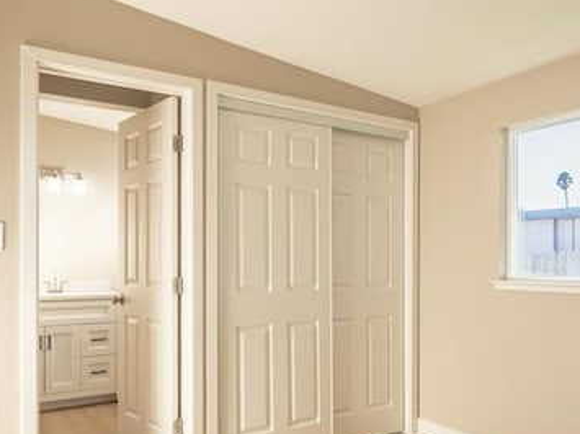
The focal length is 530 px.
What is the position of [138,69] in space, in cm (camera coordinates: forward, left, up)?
(281, 79, 76)

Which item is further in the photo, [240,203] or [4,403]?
[240,203]

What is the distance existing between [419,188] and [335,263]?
848 millimetres

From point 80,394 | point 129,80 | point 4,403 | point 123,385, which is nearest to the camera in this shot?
point 4,403

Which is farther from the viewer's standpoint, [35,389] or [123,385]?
[123,385]

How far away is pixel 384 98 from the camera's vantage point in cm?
373

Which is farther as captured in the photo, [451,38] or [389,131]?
[389,131]

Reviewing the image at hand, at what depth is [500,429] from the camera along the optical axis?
315cm

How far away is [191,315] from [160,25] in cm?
158

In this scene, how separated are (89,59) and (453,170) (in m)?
2.32

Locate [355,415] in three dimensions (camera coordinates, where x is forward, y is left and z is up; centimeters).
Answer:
(353, -44, -135)

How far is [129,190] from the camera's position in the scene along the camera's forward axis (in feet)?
11.4

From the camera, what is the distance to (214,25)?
2966mm

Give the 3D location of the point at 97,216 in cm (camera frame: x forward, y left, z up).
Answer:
(538, 197, 0)

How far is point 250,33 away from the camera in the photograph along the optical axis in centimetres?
303

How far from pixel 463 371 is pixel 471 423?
0.33 meters

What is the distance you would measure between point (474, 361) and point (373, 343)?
2.20 ft

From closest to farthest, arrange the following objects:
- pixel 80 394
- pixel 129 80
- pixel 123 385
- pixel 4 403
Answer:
1. pixel 4 403
2. pixel 129 80
3. pixel 123 385
4. pixel 80 394

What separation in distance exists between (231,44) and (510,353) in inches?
96.4

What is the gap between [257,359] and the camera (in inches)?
122

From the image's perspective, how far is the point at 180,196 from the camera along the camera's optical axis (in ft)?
9.90

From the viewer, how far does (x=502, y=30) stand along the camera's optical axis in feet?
9.08

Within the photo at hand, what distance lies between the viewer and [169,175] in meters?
3.02
